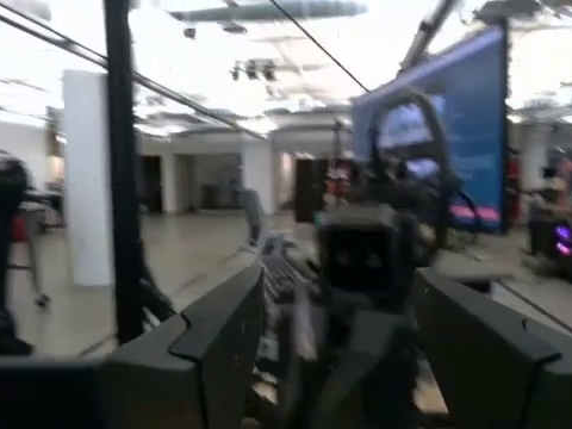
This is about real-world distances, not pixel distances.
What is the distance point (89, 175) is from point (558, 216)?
4.894 metres

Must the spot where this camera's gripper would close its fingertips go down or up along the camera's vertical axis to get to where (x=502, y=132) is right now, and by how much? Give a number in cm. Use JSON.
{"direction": "up", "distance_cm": 17.7}

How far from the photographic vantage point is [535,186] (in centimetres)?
474.8

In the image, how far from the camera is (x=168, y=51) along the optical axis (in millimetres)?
4122

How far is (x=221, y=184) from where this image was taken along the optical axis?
544.7cm

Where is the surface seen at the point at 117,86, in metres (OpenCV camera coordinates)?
(-0.226, -0.172, 0.529)

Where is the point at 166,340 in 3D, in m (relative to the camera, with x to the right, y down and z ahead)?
(-0.020, 0.021, 0.065)

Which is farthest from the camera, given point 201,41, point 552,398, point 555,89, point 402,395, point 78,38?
point 555,89

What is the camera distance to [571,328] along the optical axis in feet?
9.529

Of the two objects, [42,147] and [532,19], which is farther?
[42,147]

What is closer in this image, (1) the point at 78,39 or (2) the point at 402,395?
(2) the point at 402,395

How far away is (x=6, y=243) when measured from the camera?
691 mm

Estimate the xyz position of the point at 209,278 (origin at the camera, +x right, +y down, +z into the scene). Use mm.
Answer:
(-854, 714, 4374)

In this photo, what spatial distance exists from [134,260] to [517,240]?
5.860m

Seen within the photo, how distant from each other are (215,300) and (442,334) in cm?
5.1

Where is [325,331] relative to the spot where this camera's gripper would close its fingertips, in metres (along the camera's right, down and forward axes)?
(0.007, 0.047, 0.109)

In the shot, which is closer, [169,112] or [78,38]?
[78,38]

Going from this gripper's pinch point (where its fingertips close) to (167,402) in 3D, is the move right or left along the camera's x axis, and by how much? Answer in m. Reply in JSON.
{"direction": "left", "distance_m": 0.030}

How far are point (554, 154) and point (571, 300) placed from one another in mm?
2064

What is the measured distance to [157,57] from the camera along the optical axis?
4211mm

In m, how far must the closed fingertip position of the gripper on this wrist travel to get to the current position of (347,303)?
0.122

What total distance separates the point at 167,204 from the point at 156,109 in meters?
1.291

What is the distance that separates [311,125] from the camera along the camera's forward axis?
515.6cm

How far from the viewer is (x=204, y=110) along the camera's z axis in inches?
204.90

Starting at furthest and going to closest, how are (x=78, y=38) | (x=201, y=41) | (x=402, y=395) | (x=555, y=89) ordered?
(x=555, y=89) > (x=201, y=41) > (x=78, y=38) > (x=402, y=395)

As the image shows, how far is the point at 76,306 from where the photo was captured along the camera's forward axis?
362.1 centimetres

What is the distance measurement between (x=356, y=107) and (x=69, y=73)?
10.701ft
